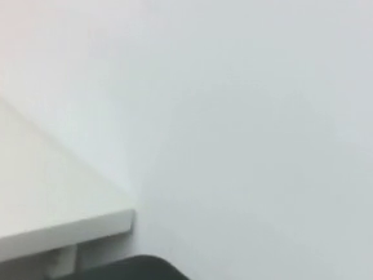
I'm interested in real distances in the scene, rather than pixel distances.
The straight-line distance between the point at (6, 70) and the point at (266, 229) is 53.9cm.
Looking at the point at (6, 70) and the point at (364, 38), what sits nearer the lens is the point at (364, 38).
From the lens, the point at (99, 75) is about 102.6cm away.
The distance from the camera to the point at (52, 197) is 98.1cm.
